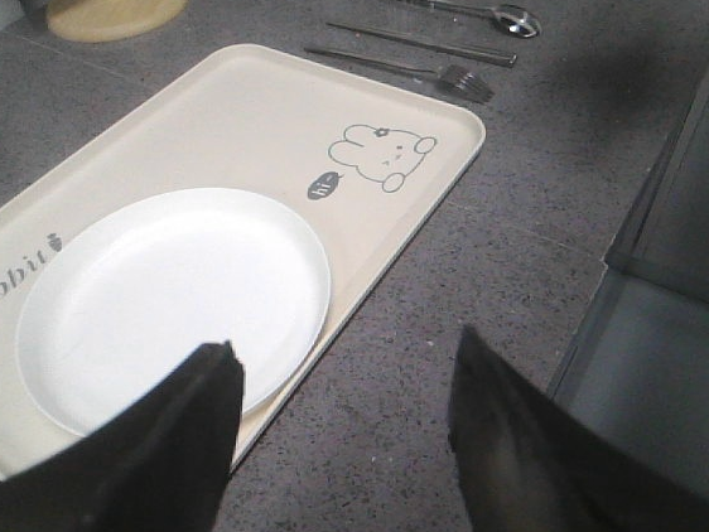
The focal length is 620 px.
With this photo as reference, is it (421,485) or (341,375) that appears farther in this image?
(341,375)

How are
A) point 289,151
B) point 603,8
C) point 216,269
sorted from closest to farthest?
point 216,269, point 289,151, point 603,8

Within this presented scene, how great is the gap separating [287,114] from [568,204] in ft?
0.761

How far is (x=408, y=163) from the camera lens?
17.85 inches

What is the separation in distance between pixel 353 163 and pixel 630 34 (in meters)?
0.284

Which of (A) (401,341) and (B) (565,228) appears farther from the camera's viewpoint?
(B) (565,228)

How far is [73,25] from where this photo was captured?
2.007 ft

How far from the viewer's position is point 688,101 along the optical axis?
1.567 ft

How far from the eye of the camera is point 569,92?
0.495 m

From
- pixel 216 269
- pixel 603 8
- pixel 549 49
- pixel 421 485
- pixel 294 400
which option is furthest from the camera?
pixel 603 8

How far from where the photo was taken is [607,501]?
0.071 m

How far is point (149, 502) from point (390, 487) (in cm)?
24.4

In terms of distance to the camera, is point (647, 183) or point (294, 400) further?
point (647, 183)

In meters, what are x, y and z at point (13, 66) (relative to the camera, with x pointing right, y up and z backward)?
(-0.329, 0.193, -0.591)

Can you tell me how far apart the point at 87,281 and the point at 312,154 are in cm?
18.3

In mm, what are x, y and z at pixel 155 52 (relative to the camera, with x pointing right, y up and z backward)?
(-190, 205, -586)

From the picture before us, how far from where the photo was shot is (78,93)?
0.551 m

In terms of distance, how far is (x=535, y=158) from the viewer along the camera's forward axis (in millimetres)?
449

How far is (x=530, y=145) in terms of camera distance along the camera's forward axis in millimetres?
458

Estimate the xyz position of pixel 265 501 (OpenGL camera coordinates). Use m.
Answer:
(-0.044, -0.115, -0.308)

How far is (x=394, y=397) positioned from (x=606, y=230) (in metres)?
0.181

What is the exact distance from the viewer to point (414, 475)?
31.0 centimetres

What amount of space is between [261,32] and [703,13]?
1.325ft
